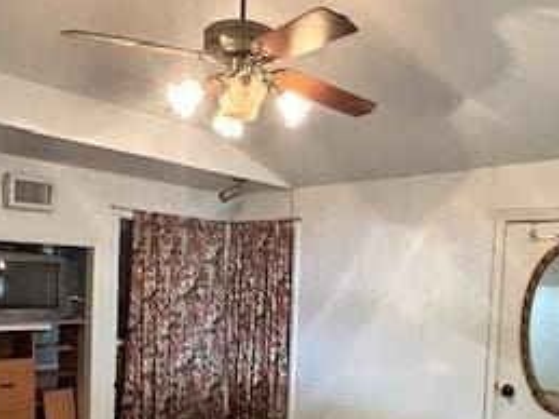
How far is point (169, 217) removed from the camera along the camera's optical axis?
490 centimetres

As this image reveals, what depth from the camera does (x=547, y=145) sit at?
3.27 metres

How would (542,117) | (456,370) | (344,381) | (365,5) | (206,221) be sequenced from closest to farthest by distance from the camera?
1. (365,5)
2. (542,117)
3. (456,370)
4. (344,381)
5. (206,221)

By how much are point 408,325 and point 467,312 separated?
45 centimetres

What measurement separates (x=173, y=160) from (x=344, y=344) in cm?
180

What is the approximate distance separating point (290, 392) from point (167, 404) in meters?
1.05

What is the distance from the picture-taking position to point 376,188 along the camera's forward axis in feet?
14.1

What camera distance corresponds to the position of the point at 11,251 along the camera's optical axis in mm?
4322

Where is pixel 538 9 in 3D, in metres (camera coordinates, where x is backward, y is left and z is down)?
(-2.33, -0.96, -0.71)

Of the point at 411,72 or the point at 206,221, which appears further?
the point at 206,221

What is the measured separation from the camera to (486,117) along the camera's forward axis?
3.20 metres

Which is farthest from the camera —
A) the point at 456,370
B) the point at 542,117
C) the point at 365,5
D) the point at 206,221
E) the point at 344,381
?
the point at 206,221

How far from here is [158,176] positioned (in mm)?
4681

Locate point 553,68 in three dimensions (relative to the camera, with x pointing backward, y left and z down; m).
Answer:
(-2.67, -1.18, -0.58)

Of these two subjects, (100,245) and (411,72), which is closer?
(411,72)

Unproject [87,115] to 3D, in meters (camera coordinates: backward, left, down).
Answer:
(-3.68, 1.14, -0.52)

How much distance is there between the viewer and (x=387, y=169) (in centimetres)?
409

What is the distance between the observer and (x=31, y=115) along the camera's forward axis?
3.44 m

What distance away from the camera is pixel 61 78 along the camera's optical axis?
3.43 meters

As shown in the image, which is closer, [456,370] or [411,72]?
[411,72]

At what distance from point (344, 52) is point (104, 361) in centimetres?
299

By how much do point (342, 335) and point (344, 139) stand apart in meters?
1.46

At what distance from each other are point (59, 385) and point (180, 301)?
119 centimetres
